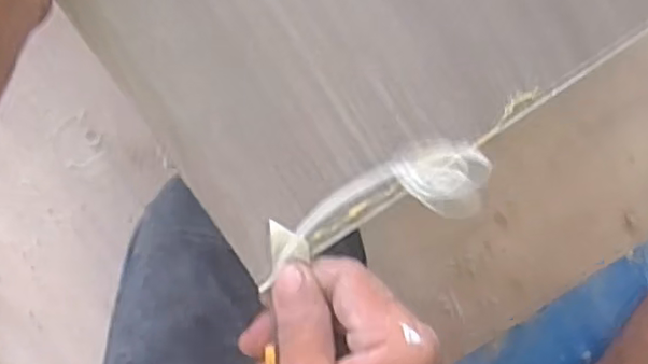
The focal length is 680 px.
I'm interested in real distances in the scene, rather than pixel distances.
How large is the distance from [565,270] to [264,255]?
372 millimetres

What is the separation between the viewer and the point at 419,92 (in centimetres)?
29.7

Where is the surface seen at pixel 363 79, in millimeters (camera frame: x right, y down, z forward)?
(18, -44, 296)

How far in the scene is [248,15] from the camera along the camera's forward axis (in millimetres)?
293

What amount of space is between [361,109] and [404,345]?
4.00 inches

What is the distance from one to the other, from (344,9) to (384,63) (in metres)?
0.03

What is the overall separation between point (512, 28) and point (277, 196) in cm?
12.6

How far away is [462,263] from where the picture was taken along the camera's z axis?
582 millimetres

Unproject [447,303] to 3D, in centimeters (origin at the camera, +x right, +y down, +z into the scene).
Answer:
(10.9, 10.6, 58.7)

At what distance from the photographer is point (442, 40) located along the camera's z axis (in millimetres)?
295

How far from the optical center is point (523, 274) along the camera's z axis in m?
0.59

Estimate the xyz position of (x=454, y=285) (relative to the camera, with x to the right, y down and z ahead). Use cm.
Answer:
(11.5, 9.0, 58.6)

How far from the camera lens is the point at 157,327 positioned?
1.406ft

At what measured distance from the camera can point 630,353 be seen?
1.892 ft

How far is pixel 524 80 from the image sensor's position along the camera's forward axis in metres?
0.30

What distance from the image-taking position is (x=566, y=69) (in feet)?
0.97

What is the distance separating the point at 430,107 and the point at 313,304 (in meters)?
0.10

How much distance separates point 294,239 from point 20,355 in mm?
393
